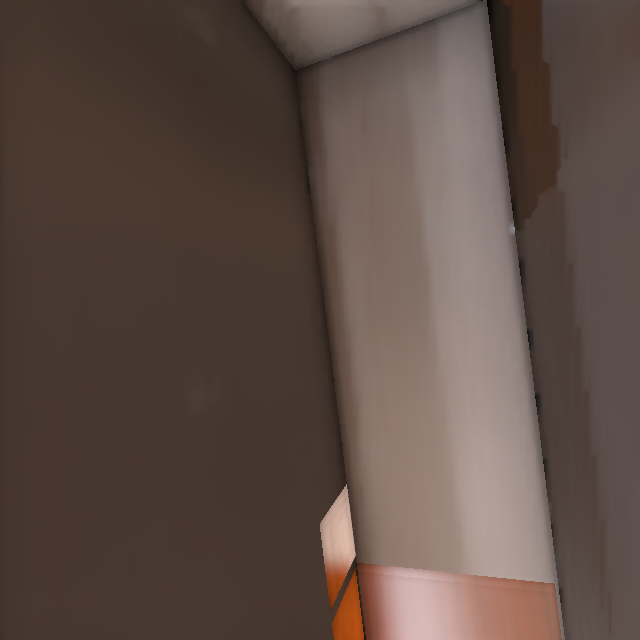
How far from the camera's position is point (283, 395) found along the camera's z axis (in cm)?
23.2

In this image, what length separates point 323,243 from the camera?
12.32 inches

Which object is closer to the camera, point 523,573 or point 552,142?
point 552,142

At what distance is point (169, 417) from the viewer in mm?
146

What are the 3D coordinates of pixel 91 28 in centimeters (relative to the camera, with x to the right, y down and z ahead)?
(-7.6, -9.7, 13.3)

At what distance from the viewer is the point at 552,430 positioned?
21.3 centimetres

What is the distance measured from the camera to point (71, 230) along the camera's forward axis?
0.12m

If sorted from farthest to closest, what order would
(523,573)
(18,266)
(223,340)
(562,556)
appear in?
(523,573), (562,556), (223,340), (18,266)

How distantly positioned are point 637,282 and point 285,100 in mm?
269

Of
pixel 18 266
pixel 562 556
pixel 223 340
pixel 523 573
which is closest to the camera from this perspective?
pixel 18 266

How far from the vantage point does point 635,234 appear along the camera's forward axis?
0.08m

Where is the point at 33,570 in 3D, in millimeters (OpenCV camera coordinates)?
(-70, 62, 98)

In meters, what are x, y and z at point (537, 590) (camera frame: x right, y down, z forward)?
(0.148, 0.184, 0.270)

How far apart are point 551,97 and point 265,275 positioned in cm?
15.2

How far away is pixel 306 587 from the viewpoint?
23.1cm

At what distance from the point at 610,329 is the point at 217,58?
0.21m

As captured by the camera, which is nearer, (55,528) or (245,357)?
(55,528)

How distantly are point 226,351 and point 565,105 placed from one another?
0.508ft

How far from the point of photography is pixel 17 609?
0.09m

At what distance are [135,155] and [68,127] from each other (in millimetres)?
26

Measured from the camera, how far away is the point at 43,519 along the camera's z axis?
101 mm

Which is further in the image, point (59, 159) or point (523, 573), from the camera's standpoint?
point (523, 573)

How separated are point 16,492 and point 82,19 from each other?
144mm
